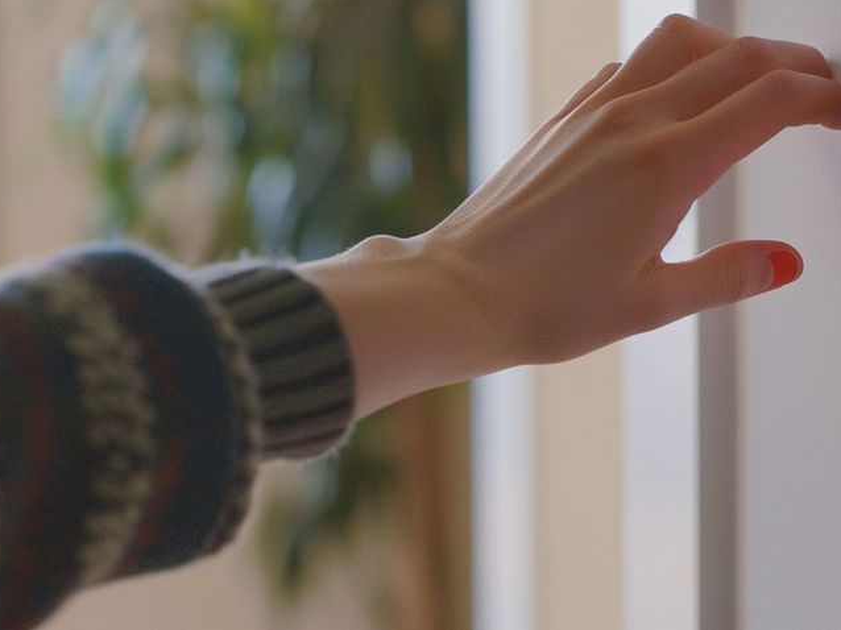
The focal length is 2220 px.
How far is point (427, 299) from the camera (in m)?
0.873
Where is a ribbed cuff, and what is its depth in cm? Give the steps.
Position in the image: (289, 353)
Edges: (249, 260), (328, 450)
Apparent span = √((328 − 249)² + (450 − 260)²) = 206 px
Physical span ≈ 7.4 cm
Distance from the camera = focal length × physical span ÷ apparent span = 2220 × 7.4 ÷ 206 = 79.7 cm
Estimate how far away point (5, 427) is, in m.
0.695
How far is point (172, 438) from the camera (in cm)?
72.5
